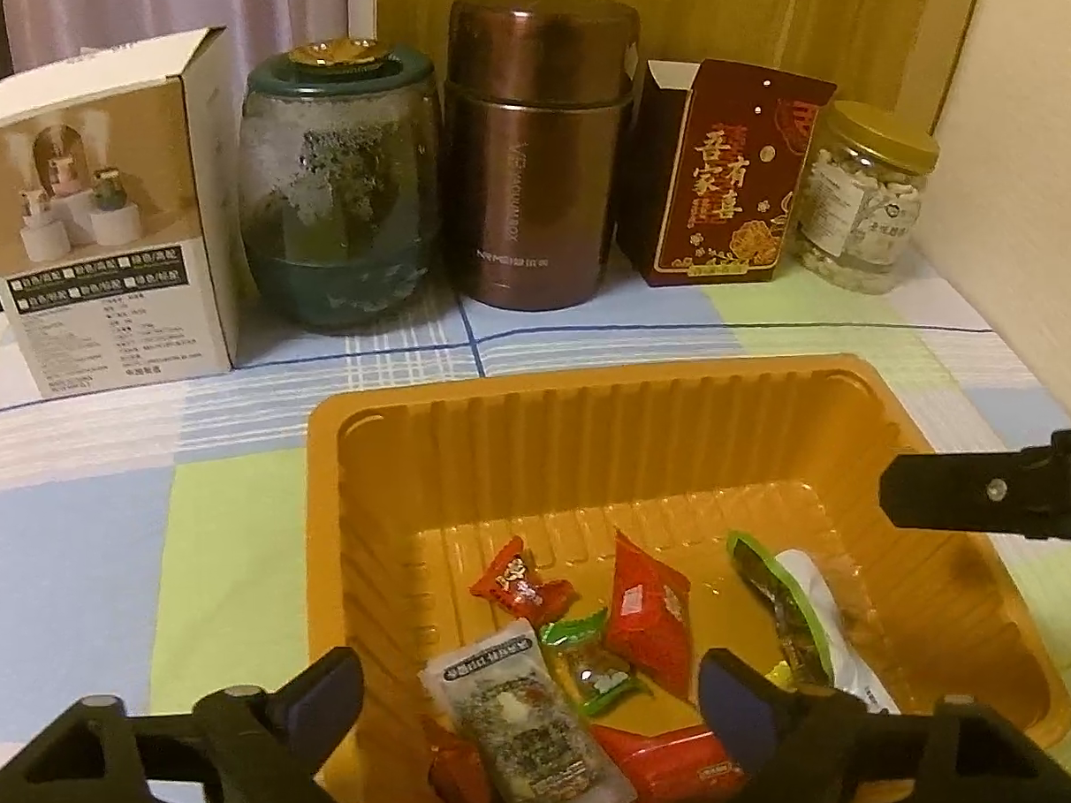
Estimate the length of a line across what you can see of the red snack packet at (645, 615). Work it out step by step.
Actual size ≈ 3.1 cm
Edge pixels: (610, 611), (688, 620)
Size in the image = sqrt((688 - 610)^2 + (620 - 611)^2) = 79 px
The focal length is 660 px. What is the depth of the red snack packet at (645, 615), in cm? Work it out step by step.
Depth = focal length * actual size / size in the image = 660 * 3.1 / 79 = 25.9 cm
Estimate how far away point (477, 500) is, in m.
0.298
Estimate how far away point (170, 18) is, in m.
0.811
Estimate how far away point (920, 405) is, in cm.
39.2
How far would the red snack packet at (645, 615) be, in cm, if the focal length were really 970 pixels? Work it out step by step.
Depth = focal length * actual size / size in the image = 970 * 3.1 / 79 = 38.1 cm
